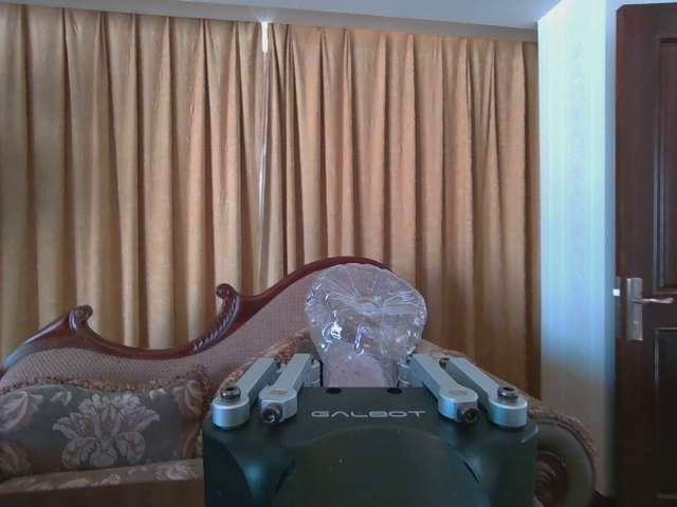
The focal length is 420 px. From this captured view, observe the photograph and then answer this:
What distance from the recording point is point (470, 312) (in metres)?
2.407

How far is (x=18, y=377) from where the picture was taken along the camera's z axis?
1.492 metres

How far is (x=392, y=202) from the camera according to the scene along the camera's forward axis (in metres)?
2.394

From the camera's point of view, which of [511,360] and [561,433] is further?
[511,360]

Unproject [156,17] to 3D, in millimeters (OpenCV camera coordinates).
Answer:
(-932, -1254, 2146)

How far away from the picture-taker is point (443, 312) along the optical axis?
2.435m

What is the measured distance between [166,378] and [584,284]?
1744mm

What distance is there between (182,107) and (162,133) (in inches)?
7.06

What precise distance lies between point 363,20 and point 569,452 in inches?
85.91

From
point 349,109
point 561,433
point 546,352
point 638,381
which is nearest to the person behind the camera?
point 561,433

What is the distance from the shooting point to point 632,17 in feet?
4.983

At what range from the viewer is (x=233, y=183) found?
2199mm

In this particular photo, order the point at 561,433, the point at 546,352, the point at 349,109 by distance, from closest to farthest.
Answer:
the point at 561,433, the point at 546,352, the point at 349,109

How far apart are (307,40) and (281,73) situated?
0.802 ft

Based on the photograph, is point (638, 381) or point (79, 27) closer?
point (638, 381)

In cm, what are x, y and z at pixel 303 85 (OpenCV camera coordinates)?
(-17.2, -95.6, 229.7)

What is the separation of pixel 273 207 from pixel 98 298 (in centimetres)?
101.7

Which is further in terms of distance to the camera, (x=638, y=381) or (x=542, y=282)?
(x=542, y=282)

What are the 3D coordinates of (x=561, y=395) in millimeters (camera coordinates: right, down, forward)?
(1060, 652, 1915)

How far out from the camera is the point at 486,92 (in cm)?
245.9

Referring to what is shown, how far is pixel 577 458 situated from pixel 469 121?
1.949 metres

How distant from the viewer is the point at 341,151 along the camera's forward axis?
2.349 meters

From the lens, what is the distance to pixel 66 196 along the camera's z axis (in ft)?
6.925
